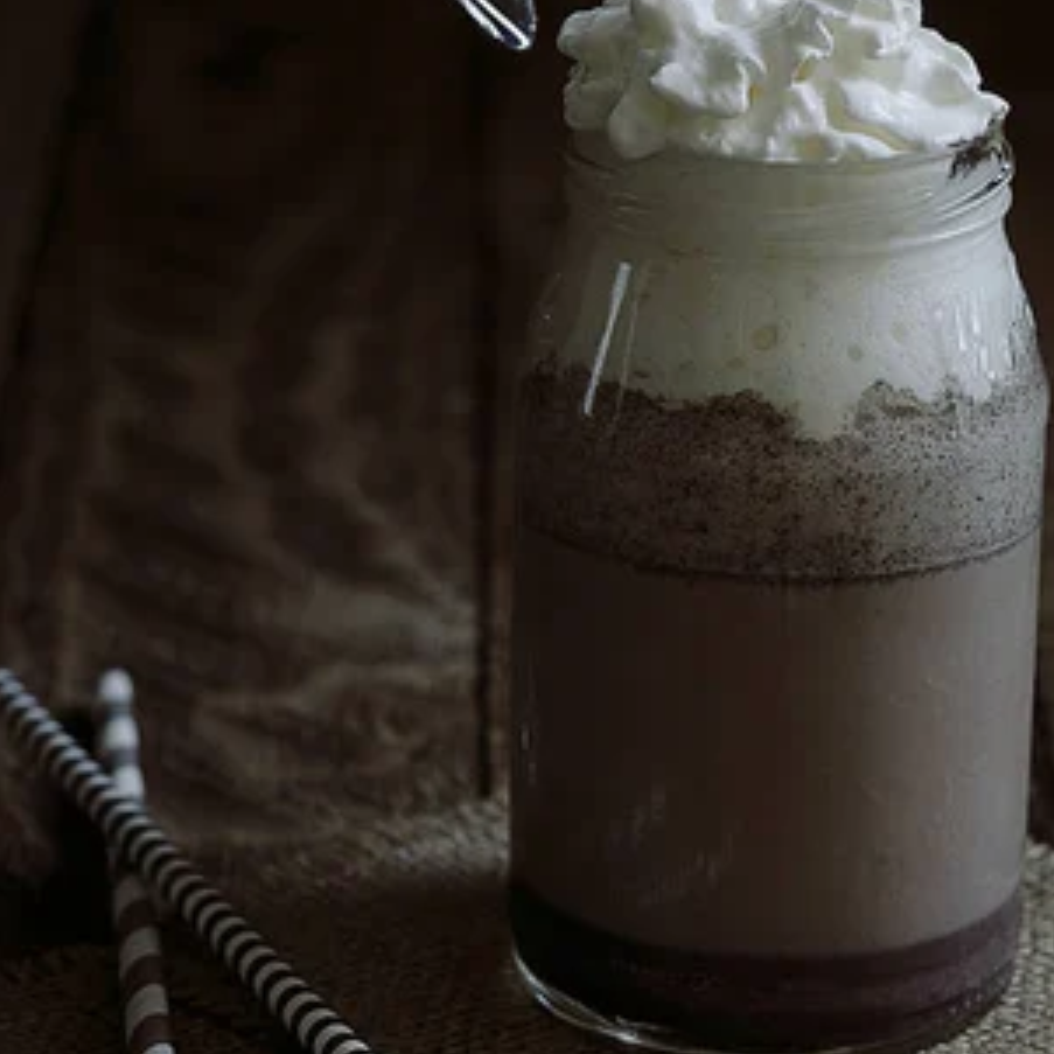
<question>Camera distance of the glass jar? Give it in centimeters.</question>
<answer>68.7 cm</answer>
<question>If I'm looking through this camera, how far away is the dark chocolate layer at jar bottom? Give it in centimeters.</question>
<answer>70.7 cm</answer>
